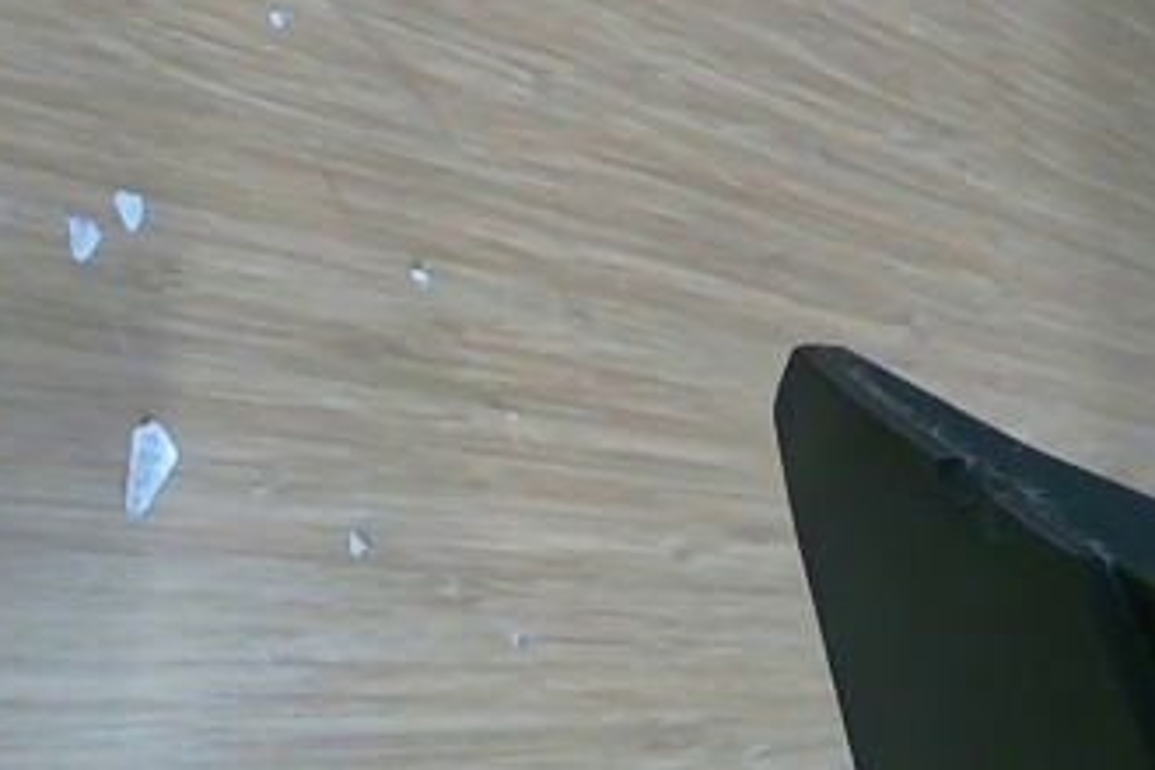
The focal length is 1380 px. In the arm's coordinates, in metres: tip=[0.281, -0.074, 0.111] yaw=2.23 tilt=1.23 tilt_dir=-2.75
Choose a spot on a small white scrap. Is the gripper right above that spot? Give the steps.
Small white scrap: at (152, 456)
Spot straight below the gripper: (23, 429)
Gap right in the picture ≈ 0.024 m
Gap up in the picture ≈ -0.003 m
Picture right, in the arm's axes = (cos(yaw), sin(yaw)) = (cos(2.23), sin(2.23)) = (-0.612, 0.790)
Picture up, in the arm's axes = (-sin(yaw), cos(yaw)) = (-0.790, -0.612)
Move = gap right × picture right + gap up × picture up = 0.024 × (-0.612, 0.790) + (-0.003) × (-0.790, -0.612) = (-0.012, 0.021) m
Target = tip + move = (0.281, -0.074) + (-0.012, 0.021) = (0.269, -0.053) m
Distance to move = √((-0.012)² + 0.021²) = 0.024 m
Lined up (within 0.02 m)? 0.024 ≥ 0.02, so no
